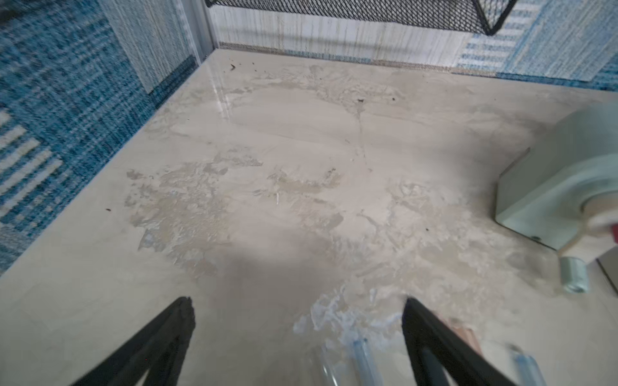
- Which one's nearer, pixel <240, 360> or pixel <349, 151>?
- I'd say pixel <240, 360>.
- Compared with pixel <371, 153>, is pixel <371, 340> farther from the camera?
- Nope.
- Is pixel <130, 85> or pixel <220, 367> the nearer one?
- Pixel <220, 367> is closer to the camera.
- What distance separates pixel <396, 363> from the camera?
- I'd estimate 0.130 m.
